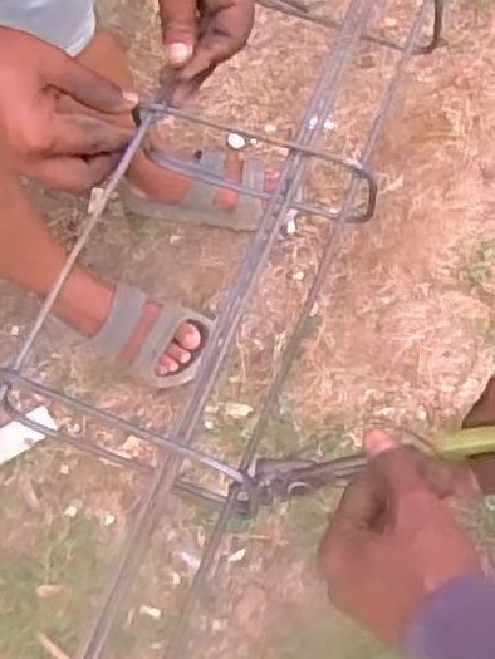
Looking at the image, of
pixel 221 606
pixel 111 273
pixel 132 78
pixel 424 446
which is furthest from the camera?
pixel 132 78

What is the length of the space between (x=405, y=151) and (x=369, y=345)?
1.109 ft

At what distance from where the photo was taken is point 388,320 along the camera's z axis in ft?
4.213

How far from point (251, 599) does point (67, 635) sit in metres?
0.259

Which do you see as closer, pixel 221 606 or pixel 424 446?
pixel 424 446

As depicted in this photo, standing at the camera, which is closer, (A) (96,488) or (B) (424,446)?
(B) (424,446)

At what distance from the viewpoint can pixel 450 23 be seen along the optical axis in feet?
4.719

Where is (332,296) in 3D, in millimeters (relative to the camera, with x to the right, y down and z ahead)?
(130, -50, 1296)

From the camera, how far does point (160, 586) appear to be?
124.3cm

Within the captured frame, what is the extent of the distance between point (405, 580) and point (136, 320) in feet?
3.347

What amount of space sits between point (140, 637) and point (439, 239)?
730 millimetres

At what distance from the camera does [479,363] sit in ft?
4.110

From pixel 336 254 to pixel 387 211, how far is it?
0.107 meters

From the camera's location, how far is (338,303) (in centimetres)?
129.7

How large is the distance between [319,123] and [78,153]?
2.789 feet

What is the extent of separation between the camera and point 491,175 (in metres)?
1.329

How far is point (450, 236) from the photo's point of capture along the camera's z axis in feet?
4.288

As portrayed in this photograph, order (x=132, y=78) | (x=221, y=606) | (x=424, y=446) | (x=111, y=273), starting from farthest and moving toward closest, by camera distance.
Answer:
(x=132, y=78) → (x=111, y=273) → (x=221, y=606) → (x=424, y=446)

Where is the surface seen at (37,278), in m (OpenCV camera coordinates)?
(-0.281, -0.070, 1.186)

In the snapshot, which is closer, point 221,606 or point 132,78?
point 221,606

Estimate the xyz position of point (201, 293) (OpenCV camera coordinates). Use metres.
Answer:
(-0.070, -0.058, 1.364)

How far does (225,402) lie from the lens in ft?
4.285

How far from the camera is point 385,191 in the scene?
1.343 m
